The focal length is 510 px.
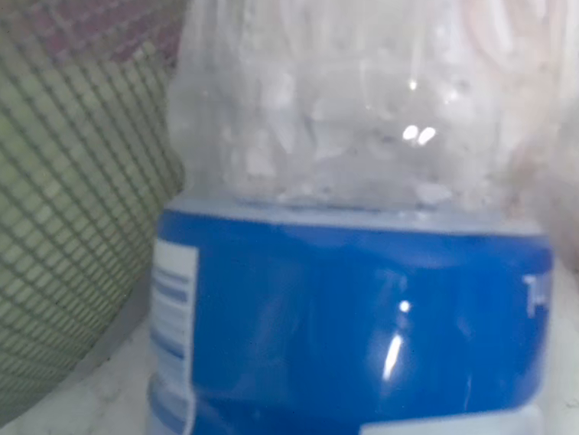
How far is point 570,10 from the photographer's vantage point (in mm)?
103

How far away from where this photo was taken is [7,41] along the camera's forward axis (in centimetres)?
7.3

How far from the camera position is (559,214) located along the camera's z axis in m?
0.11

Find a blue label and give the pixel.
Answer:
(350, 367)

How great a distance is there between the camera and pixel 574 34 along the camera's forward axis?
10.3cm
